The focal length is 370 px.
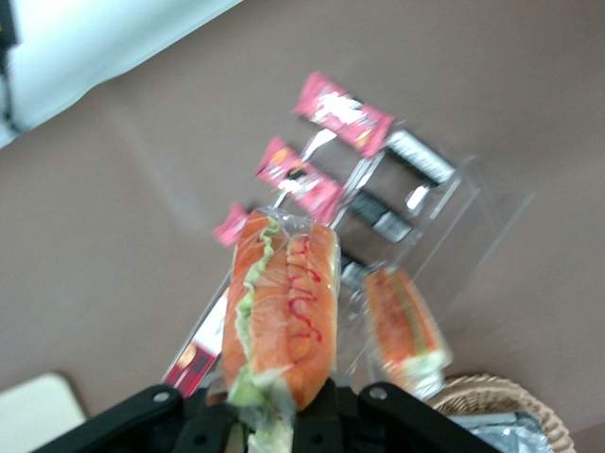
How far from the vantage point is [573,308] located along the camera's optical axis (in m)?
0.529

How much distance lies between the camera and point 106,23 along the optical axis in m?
0.493

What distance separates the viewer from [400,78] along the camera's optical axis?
514 mm

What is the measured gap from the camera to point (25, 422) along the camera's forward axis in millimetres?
642

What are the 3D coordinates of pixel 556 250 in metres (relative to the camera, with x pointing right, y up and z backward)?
(0.361, -0.034, -0.521)

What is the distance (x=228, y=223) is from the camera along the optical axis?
50.4 centimetres

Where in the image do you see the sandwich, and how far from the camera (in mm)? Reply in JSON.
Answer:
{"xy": [282, 302], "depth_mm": 125}

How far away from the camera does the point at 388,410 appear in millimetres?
94

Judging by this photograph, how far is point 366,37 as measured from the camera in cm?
51.2

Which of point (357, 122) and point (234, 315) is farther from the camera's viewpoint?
point (357, 122)

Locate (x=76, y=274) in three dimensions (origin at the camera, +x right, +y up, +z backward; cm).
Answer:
(-38.4, -7.9, -60.1)

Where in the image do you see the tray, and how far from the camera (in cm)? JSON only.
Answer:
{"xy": [26, 414], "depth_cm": 64.0}

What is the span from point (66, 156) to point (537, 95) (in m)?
0.712

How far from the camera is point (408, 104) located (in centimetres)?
51.7

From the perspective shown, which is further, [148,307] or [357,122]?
[148,307]

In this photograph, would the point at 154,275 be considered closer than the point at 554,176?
No

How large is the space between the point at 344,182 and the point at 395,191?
0.247ft

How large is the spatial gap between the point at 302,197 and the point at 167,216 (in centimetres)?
23.3

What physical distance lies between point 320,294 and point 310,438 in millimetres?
57
